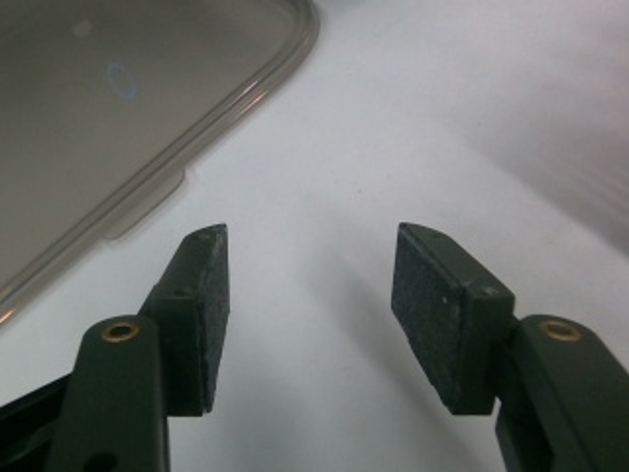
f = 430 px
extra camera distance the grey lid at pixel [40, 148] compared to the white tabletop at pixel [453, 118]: 3.5 centimetres
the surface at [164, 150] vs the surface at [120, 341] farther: the surface at [164, 150]
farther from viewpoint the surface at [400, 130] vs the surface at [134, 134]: the surface at [134, 134]
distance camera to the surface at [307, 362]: 13.6 centimetres
